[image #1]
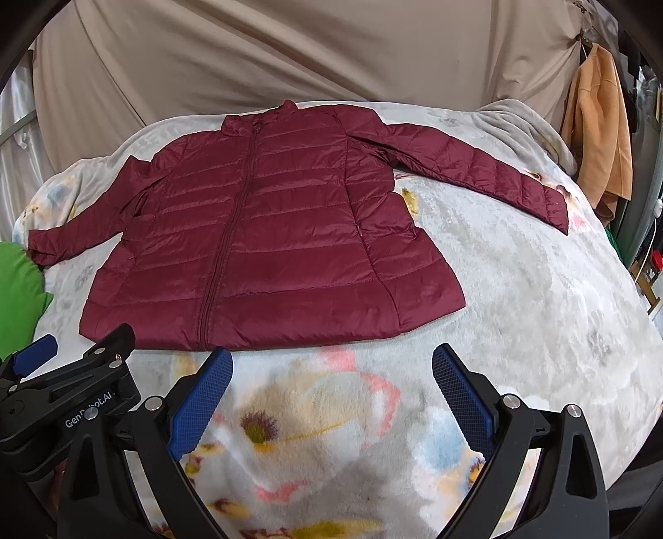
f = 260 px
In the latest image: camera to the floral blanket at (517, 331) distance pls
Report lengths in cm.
Roughly 24.1 cm.
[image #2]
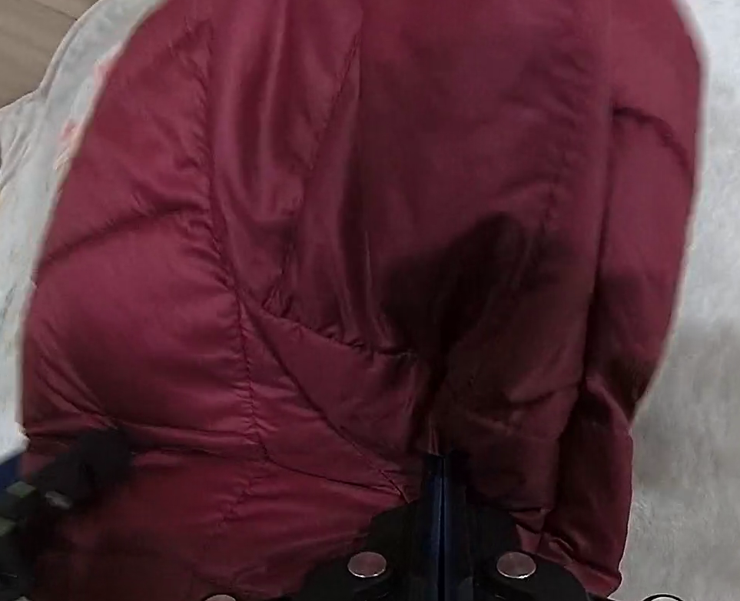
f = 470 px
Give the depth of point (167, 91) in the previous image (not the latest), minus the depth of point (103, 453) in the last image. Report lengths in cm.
34.3 cm.
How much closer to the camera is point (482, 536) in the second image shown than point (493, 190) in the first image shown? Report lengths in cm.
28.7 cm.
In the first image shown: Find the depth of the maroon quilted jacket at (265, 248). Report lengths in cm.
Roughly 29.3 cm.
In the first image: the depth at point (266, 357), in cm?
Roughly 24.1 cm.
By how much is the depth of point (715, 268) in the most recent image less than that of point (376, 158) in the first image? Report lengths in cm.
27.9 cm.
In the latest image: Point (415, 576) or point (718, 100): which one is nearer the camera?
Point (415, 576).
